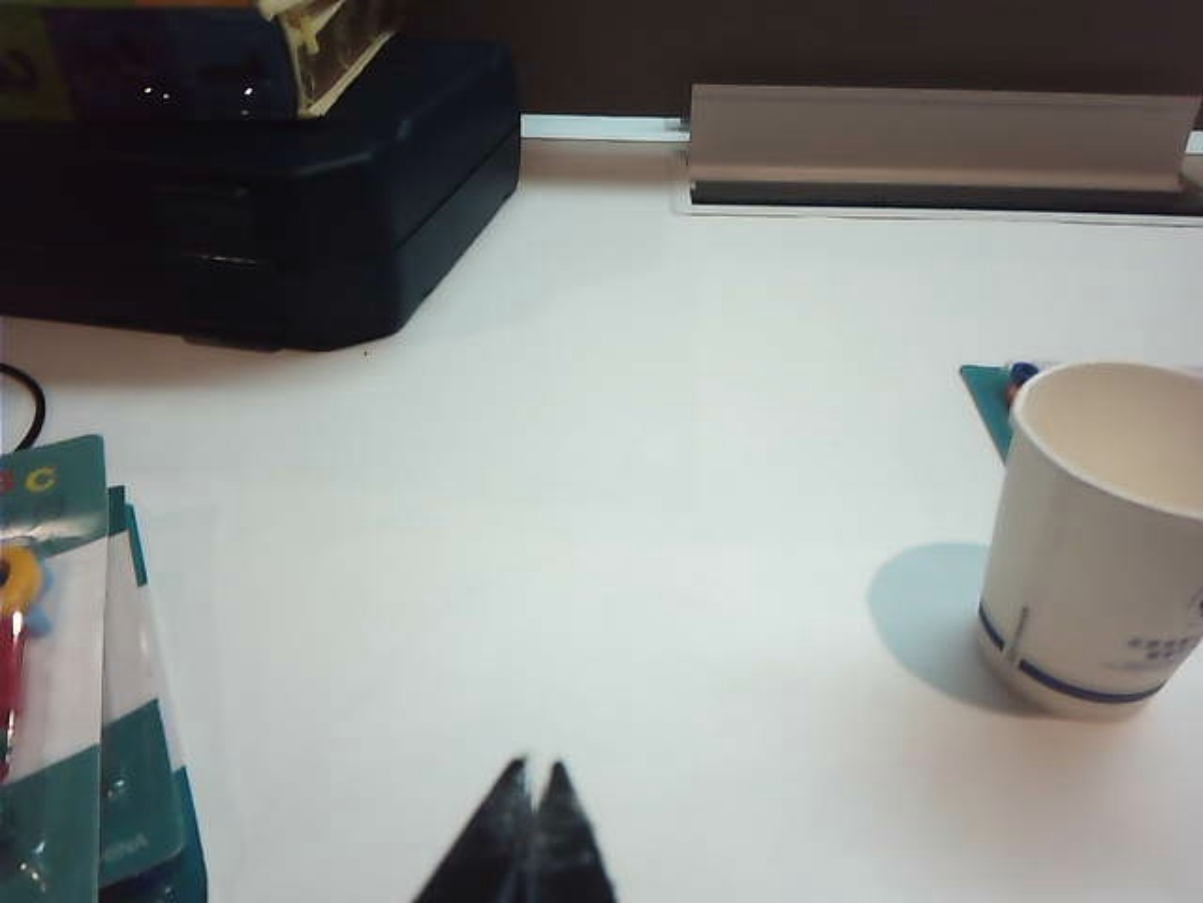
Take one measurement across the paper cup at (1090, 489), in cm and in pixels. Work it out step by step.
Real size ≈ 10.3 cm
Opposite edges: (1090, 364), (1090, 719)
Size in the image = 719 − 364 = 355 px
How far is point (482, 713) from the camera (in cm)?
25.0
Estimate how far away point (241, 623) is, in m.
0.278
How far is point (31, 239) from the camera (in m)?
0.408
